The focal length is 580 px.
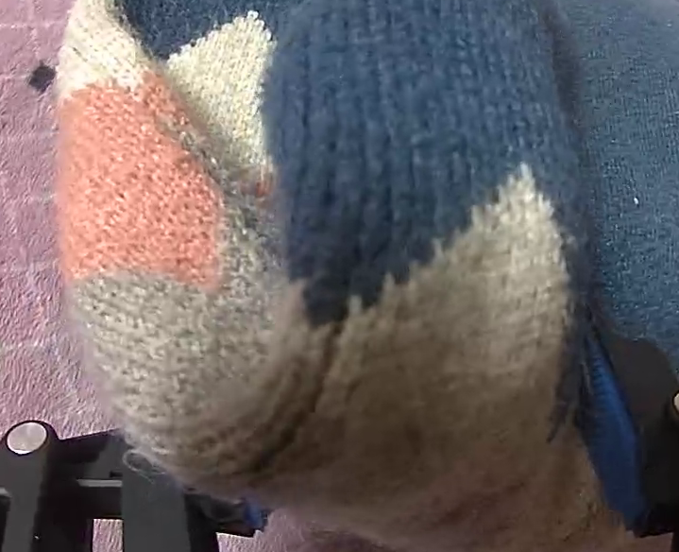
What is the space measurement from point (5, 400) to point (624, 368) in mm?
129

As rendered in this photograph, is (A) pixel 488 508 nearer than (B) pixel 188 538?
No

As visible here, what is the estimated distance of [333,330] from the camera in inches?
2.90

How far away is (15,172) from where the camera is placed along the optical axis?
0.136 meters

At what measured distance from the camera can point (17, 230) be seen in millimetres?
133

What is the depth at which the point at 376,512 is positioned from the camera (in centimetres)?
8.4

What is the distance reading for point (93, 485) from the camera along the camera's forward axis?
0.080 metres

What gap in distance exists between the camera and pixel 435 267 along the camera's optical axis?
78mm

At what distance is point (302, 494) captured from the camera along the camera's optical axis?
78mm

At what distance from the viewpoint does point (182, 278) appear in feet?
0.242

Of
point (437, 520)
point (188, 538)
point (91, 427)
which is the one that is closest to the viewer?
point (188, 538)

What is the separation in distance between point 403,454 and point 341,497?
0.037 ft

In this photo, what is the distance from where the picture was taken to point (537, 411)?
86mm

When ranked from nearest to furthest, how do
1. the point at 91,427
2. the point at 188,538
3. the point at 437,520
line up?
1. the point at 188,538
2. the point at 437,520
3. the point at 91,427

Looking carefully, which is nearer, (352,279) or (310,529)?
(352,279)

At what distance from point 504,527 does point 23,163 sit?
139mm

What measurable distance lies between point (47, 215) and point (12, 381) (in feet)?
0.142

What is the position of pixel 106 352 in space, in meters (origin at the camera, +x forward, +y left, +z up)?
(0.072, 0.030, -0.011)

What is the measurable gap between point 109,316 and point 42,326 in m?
0.072

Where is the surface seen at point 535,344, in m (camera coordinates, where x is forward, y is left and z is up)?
(0.084, -0.029, -0.011)

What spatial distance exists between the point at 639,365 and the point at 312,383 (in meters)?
0.055

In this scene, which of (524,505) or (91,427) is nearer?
(524,505)

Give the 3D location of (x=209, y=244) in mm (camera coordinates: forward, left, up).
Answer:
(76, 17, 4)
